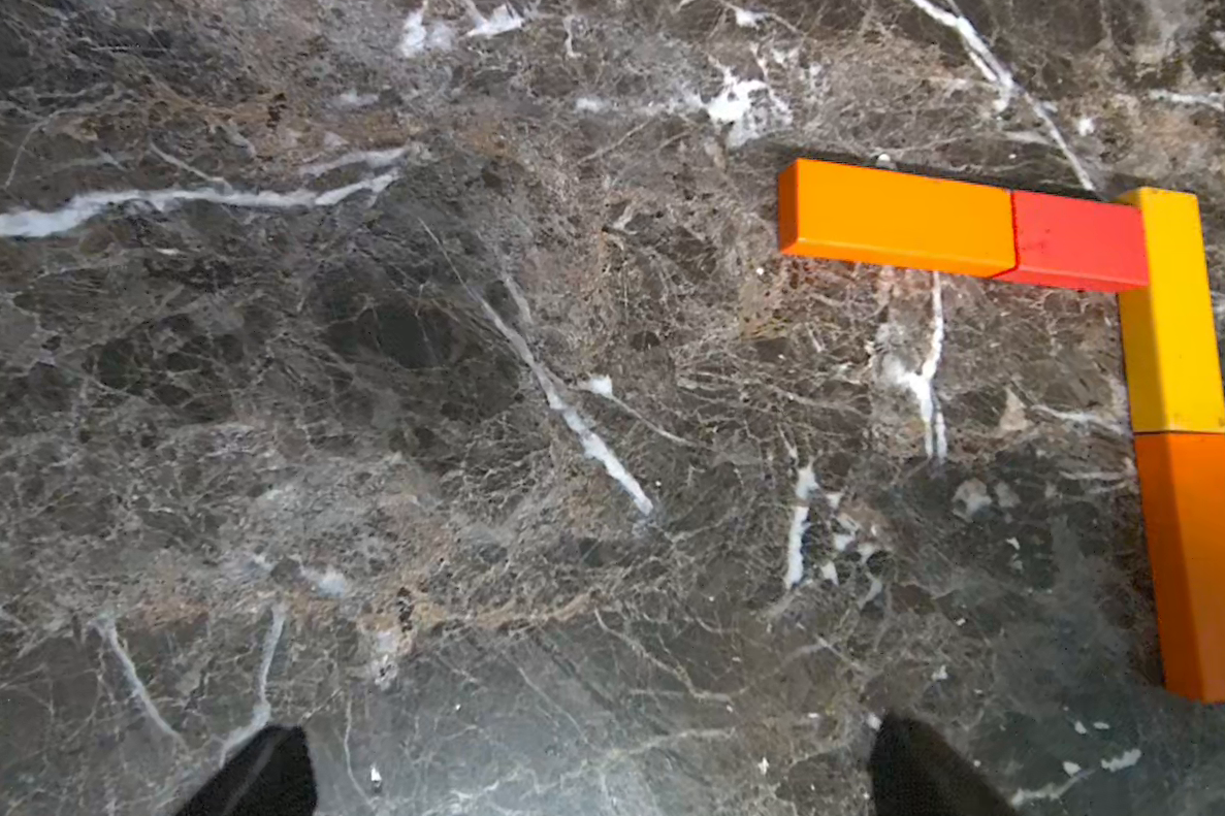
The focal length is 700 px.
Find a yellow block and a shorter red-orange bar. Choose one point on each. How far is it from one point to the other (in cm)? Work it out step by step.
Yellow block: at (1166, 314), depth ≈ 27.0 cm
Shorter red-orange bar: at (1207, 627), depth ≈ 25.2 cm
Gap across the image ≈ 10.8 cm
Depth gap = 27.0 - 25.2 = 1.8 cm
Distance = √(gap across the image² + depth gap²) = √(10.8² + 1.8²) = 10.9 cm
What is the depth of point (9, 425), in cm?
19.2
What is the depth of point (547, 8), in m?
0.248
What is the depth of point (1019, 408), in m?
0.266
